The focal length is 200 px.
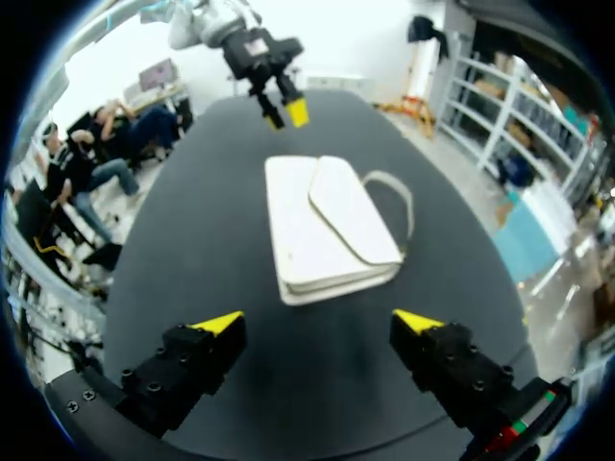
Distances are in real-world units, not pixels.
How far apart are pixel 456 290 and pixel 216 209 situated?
1.276 ft

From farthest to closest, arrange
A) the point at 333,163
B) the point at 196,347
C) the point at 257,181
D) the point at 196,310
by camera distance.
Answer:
the point at 257,181
the point at 333,163
the point at 196,310
the point at 196,347

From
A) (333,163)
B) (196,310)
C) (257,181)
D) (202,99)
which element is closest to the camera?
(196,310)

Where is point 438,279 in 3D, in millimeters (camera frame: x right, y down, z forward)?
(170, 58, 249)

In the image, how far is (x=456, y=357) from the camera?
5.2cm

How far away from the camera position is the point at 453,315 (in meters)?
0.217

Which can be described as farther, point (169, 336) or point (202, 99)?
point (202, 99)

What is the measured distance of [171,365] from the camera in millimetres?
52

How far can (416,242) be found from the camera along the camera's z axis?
286 millimetres

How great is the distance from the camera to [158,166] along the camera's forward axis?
5.868ft

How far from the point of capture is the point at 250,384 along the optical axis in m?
0.163

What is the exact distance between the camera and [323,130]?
1.625ft

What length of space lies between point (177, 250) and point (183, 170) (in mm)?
232

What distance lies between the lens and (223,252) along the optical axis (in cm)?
25.6

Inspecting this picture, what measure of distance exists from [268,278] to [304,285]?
77 millimetres

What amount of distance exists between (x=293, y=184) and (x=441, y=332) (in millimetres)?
229

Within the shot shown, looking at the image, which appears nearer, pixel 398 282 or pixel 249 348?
pixel 249 348

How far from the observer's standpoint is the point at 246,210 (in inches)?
11.94

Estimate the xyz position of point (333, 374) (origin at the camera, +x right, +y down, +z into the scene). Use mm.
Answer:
(16, 139, 177)

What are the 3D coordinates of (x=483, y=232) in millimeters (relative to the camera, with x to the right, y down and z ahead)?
(334, -12, 313)

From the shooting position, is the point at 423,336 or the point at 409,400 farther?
the point at 409,400

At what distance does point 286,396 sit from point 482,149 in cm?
365.2

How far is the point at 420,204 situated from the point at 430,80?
3.323 m
